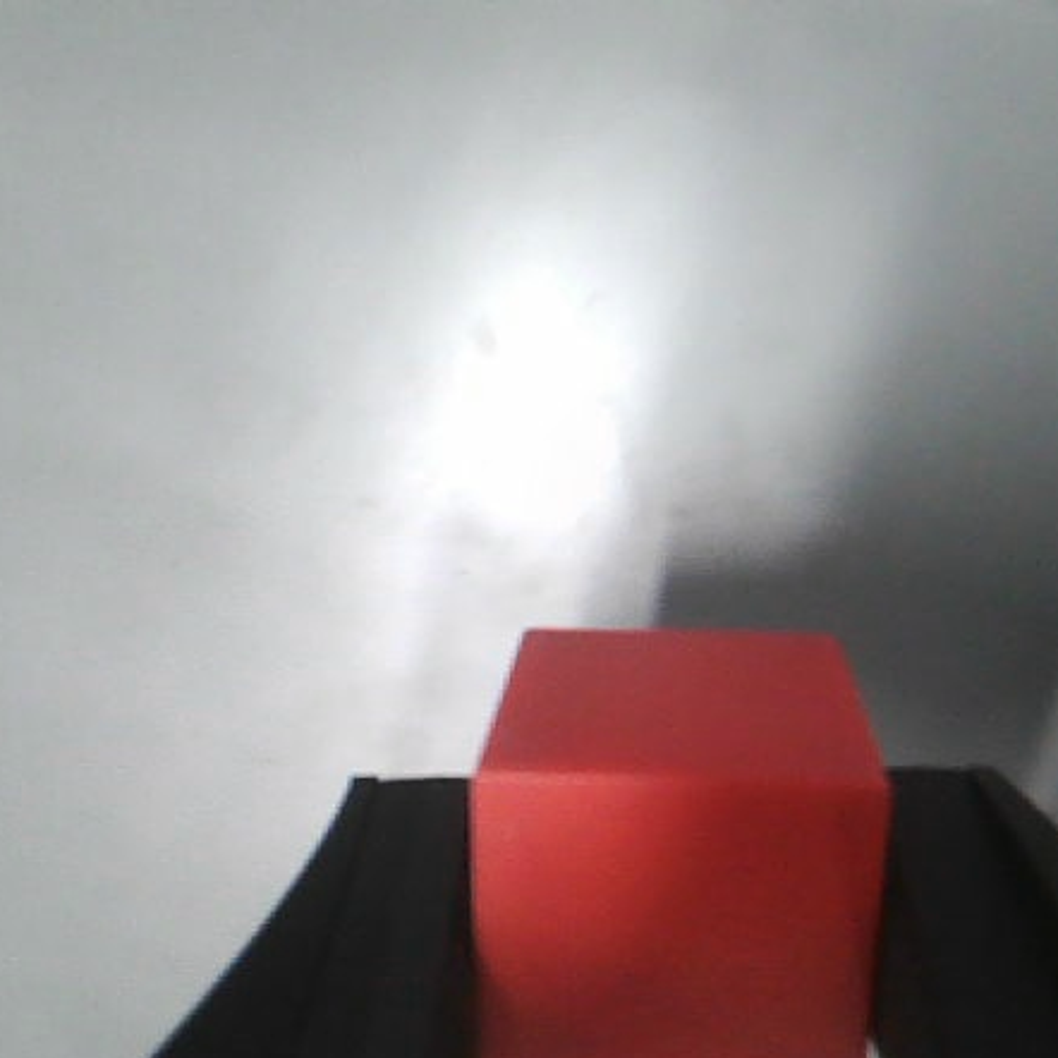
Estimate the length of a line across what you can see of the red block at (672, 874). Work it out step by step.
True span ≈ 3.5 cm
Edges: (476, 870), (882, 879)
Span in pixels = √((882 - 476)² + (879 - 870)²) = 406 px
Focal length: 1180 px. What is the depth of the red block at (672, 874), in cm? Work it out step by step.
Depth = focal length · true span / span in pixels = 1180 · 3.5 / 406 = 10.2 cm
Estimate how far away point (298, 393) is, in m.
0.20
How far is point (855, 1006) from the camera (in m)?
0.10
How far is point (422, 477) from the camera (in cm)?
19.9
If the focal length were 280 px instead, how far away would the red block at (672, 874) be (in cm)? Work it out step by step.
Depth = focal length · true span / span in pixels = 280 · 3.5 / 406 = 2.4 cm
